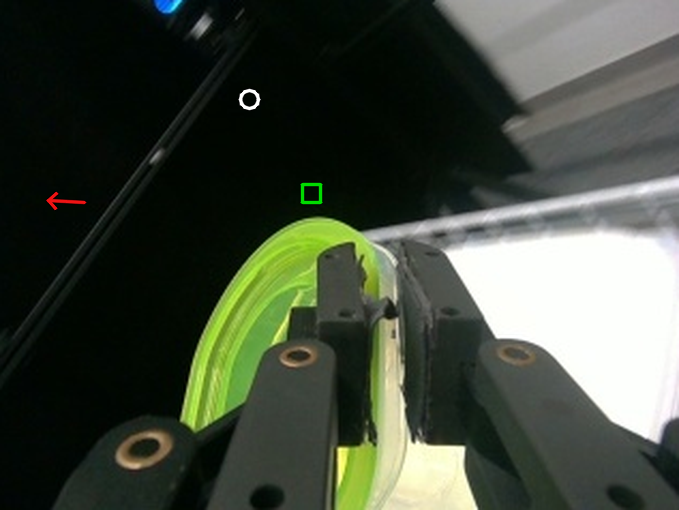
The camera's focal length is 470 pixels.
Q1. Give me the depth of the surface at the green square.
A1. 130.9 centimeters

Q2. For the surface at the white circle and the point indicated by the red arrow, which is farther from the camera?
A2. the surface at the white circle

